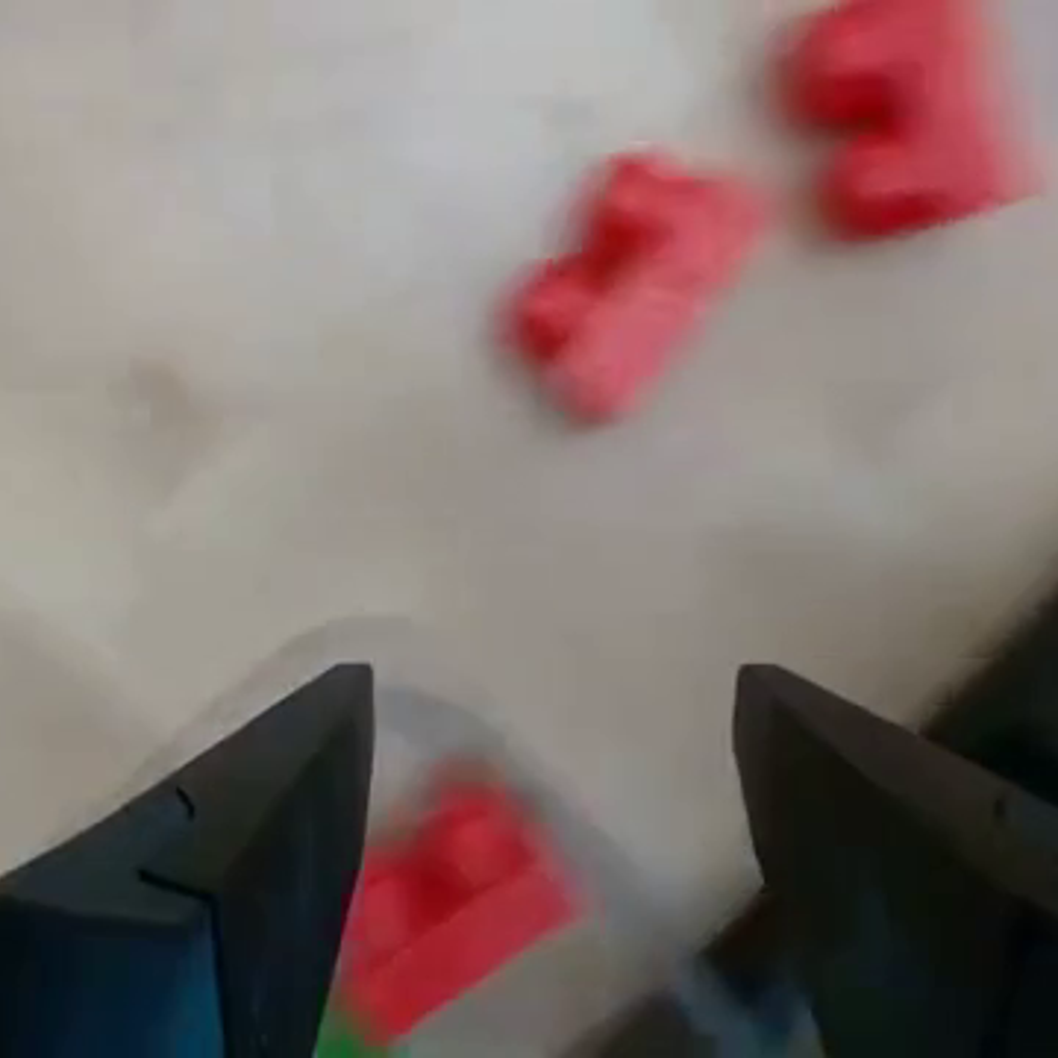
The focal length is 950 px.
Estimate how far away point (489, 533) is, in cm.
26.6
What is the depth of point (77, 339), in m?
0.250
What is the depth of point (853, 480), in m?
0.271
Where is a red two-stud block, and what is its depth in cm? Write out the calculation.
Location: (612, 304)
Edge pixels: (550, 390), (704, 178)
Size in the image = sqrt((704 - 550)^2 + (390 - 178)^2) = 262 px
Physical size: about 6.3 cm
Distance = focal length * physical size / size in the image = 950 * 6.3 / 262 = 22.8 cm
